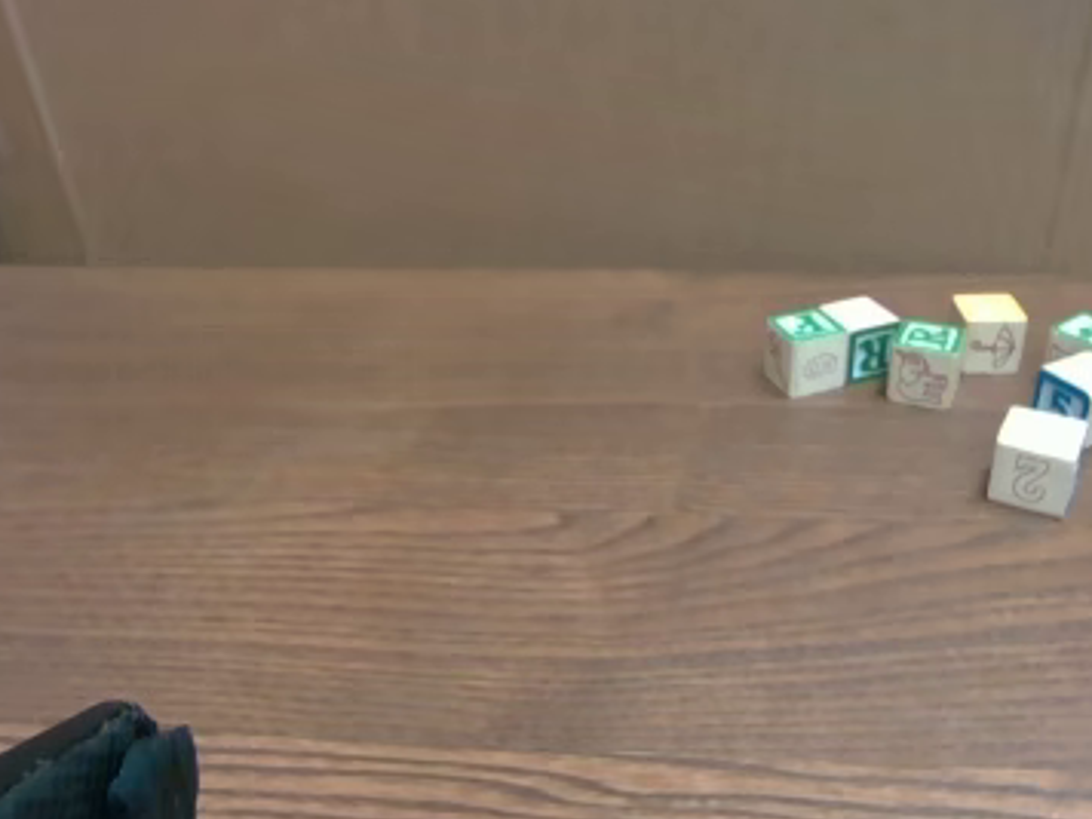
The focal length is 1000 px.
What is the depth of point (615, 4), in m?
0.55
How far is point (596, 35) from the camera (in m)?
0.56
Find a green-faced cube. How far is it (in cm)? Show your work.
Location: (924, 378)
Edge pixels: (919, 406), (930, 324)
Size in the image = sqrt((930 - 919)^2 + (406 - 324)^2) = 83 px
Physical size: about 3.8 cm
Depth = focal length * physical size / size in the image = 1000 * 3.8 / 83 = 45.8 cm
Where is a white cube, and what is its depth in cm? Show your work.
Location: (1038, 440)
Edge pixels: (1026, 507), (1047, 414)
Size in the image = sqrt((1047 - 1026)^2 + (507 - 414)^2) = 95 px
Physical size: about 3.8 cm
Depth = focal length * physical size / size in the image = 1000 * 3.8 / 95 = 40.0 cm
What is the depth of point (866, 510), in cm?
40.1
